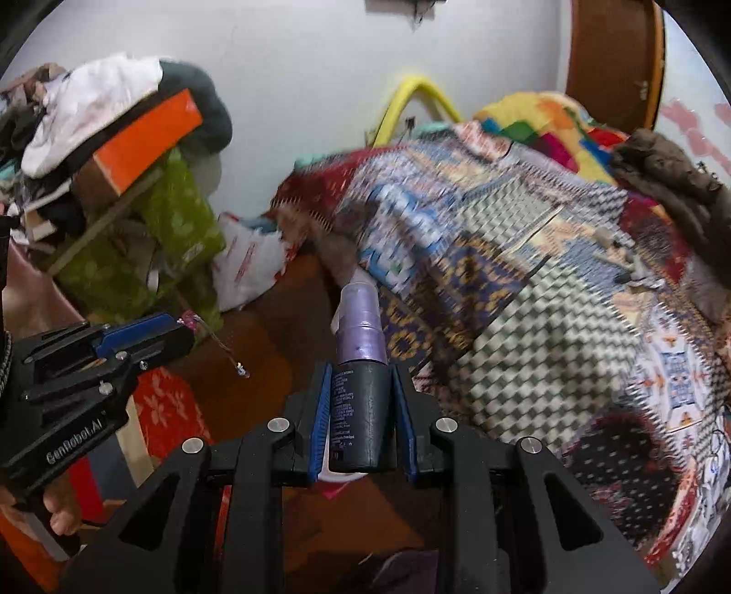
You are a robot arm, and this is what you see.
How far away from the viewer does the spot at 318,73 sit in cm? 82.5
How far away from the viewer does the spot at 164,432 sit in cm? 45.0
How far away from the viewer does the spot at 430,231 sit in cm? 35.6
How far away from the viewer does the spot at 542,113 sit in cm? 55.4
